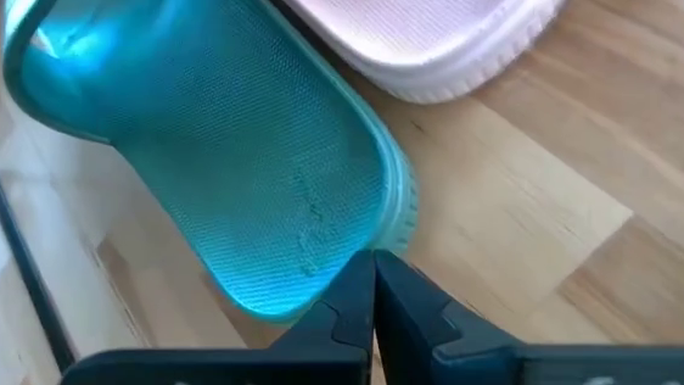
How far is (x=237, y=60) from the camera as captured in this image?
174 mm

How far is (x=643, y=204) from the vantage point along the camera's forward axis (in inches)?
4.52

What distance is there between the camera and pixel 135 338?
0.190 metres

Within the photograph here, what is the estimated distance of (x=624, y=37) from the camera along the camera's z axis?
12.2 centimetres

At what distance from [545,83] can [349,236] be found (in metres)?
0.082

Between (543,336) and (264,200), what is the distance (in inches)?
4.27

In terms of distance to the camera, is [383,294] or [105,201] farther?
[105,201]

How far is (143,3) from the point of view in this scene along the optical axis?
0.200 meters

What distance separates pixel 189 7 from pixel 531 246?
18.1 centimetres

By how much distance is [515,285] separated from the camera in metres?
0.126

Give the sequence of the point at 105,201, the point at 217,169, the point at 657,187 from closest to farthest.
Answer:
the point at 657,187
the point at 217,169
the point at 105,201

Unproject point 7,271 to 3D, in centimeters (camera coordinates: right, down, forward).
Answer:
(-21.2, 5.0, 24.4)

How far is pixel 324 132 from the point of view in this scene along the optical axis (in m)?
0.152

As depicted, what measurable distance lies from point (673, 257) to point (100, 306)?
0.797 ft

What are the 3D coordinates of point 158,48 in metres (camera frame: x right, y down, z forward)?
(-0.090, -0.071, 0.194)

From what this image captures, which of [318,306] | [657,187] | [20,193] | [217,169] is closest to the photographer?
[318,306]

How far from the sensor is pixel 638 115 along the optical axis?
11.8cm

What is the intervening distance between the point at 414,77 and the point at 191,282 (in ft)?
0.438

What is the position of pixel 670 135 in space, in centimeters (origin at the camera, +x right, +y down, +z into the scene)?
(9.5, -1.6, 11.5)

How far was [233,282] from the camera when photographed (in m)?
0.157

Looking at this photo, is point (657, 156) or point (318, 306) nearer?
point (318, 306)

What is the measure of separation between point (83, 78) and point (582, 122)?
0.753ft

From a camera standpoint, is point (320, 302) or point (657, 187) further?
point (657, 187)
